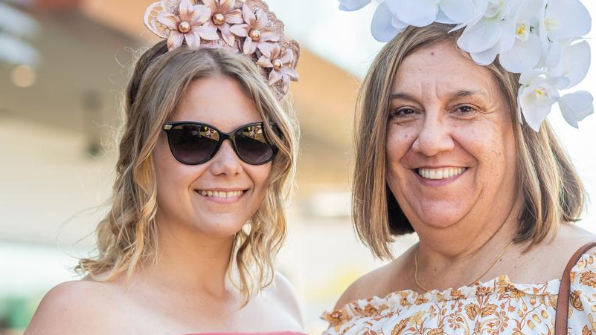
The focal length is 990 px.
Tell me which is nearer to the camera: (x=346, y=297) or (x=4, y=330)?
(x=346, y=297)

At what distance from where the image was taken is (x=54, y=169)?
1739 centimetres

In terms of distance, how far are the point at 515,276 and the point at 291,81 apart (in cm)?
95

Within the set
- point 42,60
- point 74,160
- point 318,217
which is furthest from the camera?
point 318,217

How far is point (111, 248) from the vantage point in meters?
2.84

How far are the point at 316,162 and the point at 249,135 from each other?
16.2 m

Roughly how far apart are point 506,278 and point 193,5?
47.6 inches

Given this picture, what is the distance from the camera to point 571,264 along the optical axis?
2381 millimetres

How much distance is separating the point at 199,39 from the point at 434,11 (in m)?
0.70

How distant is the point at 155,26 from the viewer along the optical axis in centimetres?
290

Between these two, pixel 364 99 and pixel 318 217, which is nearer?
pixel 364 99

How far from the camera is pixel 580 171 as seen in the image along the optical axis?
2.83m

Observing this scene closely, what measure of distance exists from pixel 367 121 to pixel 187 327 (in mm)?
751

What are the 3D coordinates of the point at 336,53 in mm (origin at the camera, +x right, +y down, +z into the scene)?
(544, -1602, 13901)

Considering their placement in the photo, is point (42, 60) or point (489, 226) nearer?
point (489, 226)

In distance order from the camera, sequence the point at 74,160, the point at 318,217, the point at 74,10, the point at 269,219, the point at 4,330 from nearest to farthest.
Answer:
the point at 269,219, the point at 74,10, the point at 4,330, the point at 74,160, the point at 318,217

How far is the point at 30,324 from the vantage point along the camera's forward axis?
2538mm

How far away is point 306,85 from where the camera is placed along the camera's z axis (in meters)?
12.8

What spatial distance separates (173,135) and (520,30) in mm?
969

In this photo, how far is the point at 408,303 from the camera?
9.06ft

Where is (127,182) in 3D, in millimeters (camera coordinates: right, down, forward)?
(-481, 42, 2830)

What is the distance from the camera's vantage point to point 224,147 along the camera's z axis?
8.91ft

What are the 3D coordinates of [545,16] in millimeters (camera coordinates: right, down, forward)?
(650, -396, 2568)
